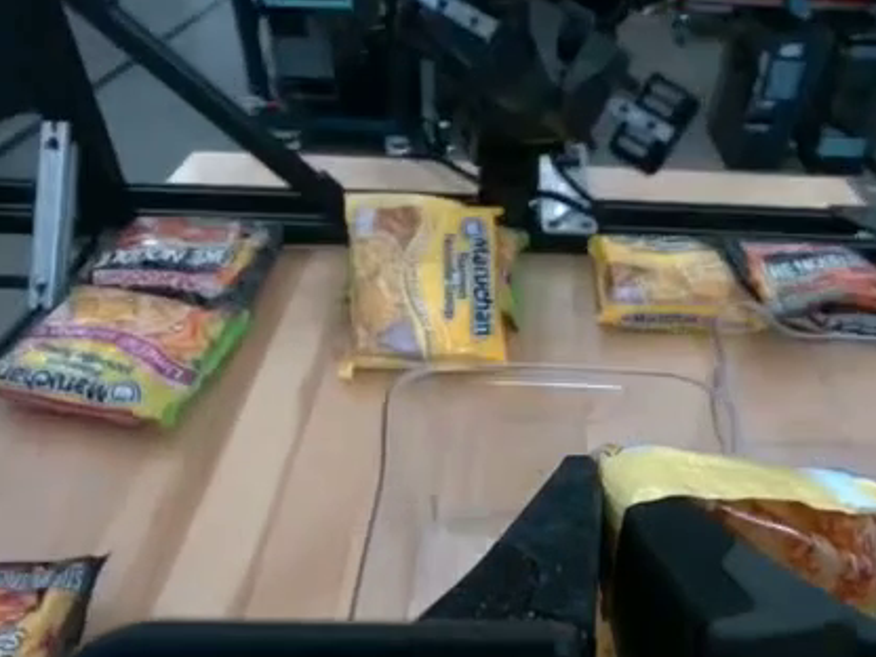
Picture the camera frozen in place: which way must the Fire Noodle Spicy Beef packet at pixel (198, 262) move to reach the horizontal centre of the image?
right
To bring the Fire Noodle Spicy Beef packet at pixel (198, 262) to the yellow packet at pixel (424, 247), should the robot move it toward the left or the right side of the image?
right
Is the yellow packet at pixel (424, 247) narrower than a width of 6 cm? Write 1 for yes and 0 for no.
0
